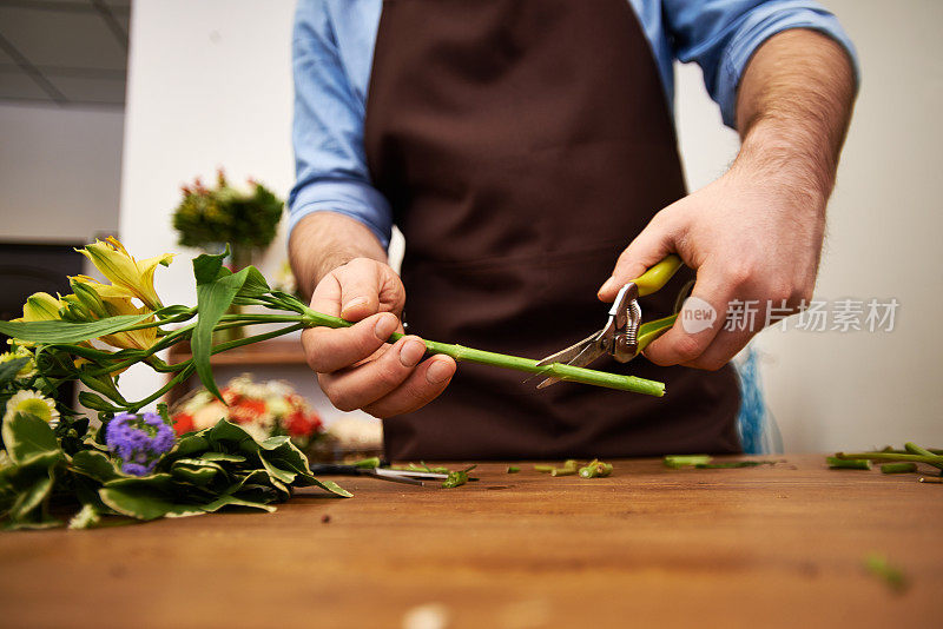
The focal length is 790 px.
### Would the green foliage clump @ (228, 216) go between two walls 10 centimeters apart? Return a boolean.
False

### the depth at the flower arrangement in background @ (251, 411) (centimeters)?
122.6

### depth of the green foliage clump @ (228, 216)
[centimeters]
145.4

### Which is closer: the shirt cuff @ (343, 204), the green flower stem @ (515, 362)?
green flower stem

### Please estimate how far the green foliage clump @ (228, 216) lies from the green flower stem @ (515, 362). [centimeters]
114.4

